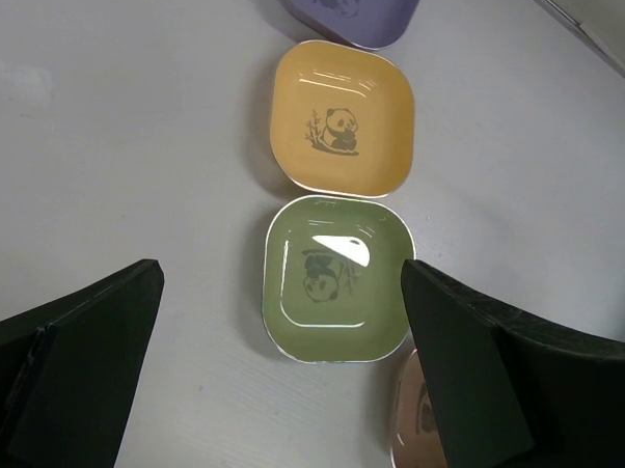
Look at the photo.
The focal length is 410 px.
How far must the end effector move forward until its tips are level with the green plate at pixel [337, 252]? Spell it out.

fourteen centimetres

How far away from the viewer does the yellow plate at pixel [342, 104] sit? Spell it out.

forty centimetres

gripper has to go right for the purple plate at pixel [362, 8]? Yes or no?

yes

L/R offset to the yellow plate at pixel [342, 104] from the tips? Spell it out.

right by five centimetres

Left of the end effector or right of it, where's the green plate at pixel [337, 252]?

right

